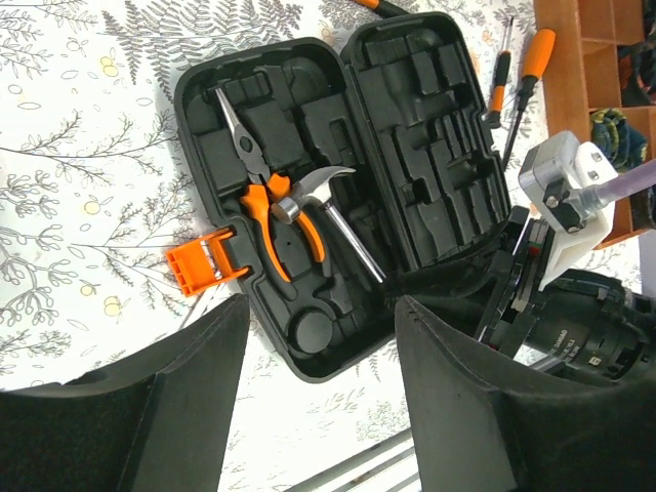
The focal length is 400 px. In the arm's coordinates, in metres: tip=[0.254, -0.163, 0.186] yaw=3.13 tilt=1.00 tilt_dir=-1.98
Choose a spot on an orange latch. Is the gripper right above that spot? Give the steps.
Orange latch: at (195, 272)
Spot straight below the gripper: (207, 279)
Error right in the picture: about -0.008 m
Error up in the picture: about 0.006 m
Picture right, in the arm's axes = (cos(yaw), sin(yaw)) = (cos(3.13), sin(3.13)) = (-1.000, 0.012)
Picture up, in the arm's axes = (-sin(yaw), cos(yaw)) = (-0.012, -1.000)
Move = error right * picture right + error up * picture up = -0.008 * (-1.000, 0.012) + 0.006 * (-0.012, -1.000) = (0.008, -0.006) m
New position = tip + move = (0.254, -0.163) + (0.008, -0.006) = (0.262, -0.169) m
Length of the move = sqrt(0.008^2 + (-0.006)^2) = 0.010 m
Lined up (within 0.02 m)? 0.010 < 0.02, so yes
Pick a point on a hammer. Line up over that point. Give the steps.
Hammer: at (311, 190)
Spot straight below the gripper: (207, 279)
Error right in the picture: about 0.068 m
Error up in the picture: about 0.066 m
Picture right, in the arm's axes = (cos(yaw), sin(yaw)) = (cos(3.13), sin(3.13)) = (-1.000, 0.012)
Picture up, in the arm's axes = (-sin(yaw), cos(yaw)) = (-0.012, -1.000)
Move = error right * picture right + error up * picture up = 0.068 * (-1.000, 0.012) + 0.066 * (-0.012, -1.000) = (-0.069, -0.065) m
New position = tip + move = (0.254, -0.163) + (-0.069, -0.065) = (0.185, -0.228) m
Length of the move = sqrt((-0.069)^2 + (-0.065)^2) = 0.095 m
Lined up already (within 0.02 m)? 0.095 >= 0.02, so no
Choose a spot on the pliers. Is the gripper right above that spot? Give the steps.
Pliers: at (268, 183)
Spot straight below the gripper: (207, 279)
Error right in the picture: about 0.041 m
Error up in the picture: about 0.070 m
Picture right, in the arm's axes = (cos(yaw), sin(yaw)) = (cos(3.13), sin(3.13)) = (-1.000, 0.012)
Picture up, in the arm's axes = (-sin(yaw), cos(yaw)) = (-0.012, -1.000)
Move = error right * picture right + error up * picture up = 0.041 * (-1.000, 0.012) + 0.070 * (-0.012, -1.000) = (-0.042, -0.070) m
New position = tip + move = (0.254, -0.163) + (-0.042, -0.070) = (0.212, -0.233) m
Length of the move = sqrt((-0.042)^2 + (-0.070)^2) = 0.082 m
Lined up (within 0.02 m)? 0.082 >= 0.02, so no
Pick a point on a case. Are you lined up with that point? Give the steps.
Case: at (393, 110)
Spot straight below the gripper: (207, 279)
Error right in the picture: about 0.165 m
Error up in the picture: about 0.151 m
Picture right, in the arm's axes = (cos(yaw), sin(yaw)) = (cos(3.13), sin(3.13)) = (-1.000, 0.012)
Picture up, in the arm's axes = (-sin(yaw), cos(yaw)) = (-0.012, -1.000)
Move = error right * picture right + error up * picture up = 0.165 * (-1.000, 0.012) + 0.151 * (-0.012, -1.000) = (-0.167, -0.149) m
New position = tip + move = (0.254, -0.163) + (-0.167, -0.149) = (0.087, -0.312) m
Length of the move = sqrt((-0.167)^2 + (-0.149)^2) = 0.224 m
Lined up (within 0.02 m)? 0.224 >= 0.02, so no
